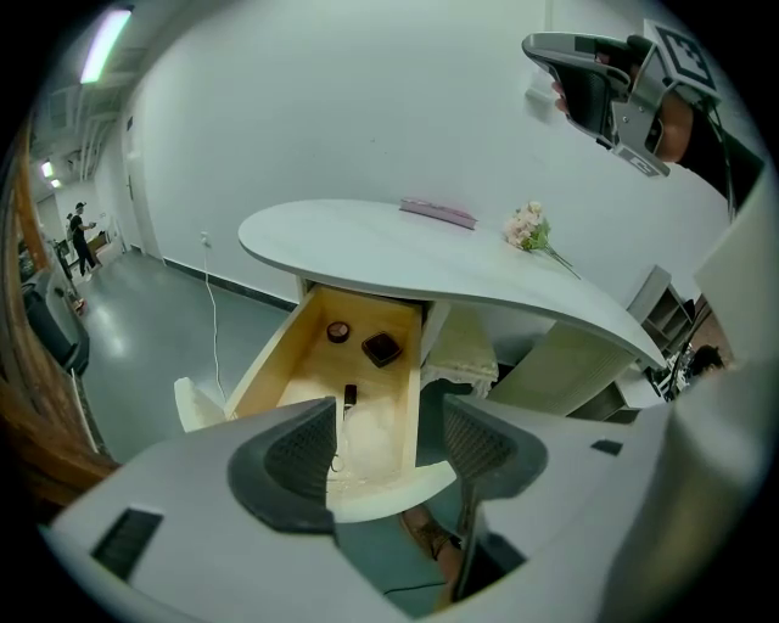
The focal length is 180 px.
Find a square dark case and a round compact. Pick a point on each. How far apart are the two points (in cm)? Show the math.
Square dark case: at (380, 349), depth ≈ 36.6 cm
Round compact: at (337, 332), depth ≈ 38.4 cm
Gap across the image ≈ 9.8 cm
Depth gap = 38.4 - 36.6 = 1.8 cm
Straight-line distance = √(gap across the image² + depth gap²) = √(9.8² + 1.8²) = 10.0 cm
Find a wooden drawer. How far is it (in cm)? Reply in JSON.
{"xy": [289, 369], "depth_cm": 28.4}
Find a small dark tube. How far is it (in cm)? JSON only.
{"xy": [349, 396], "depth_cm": 29.1}
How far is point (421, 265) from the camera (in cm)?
20.9
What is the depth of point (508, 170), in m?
0.481
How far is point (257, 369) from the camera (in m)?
0.202
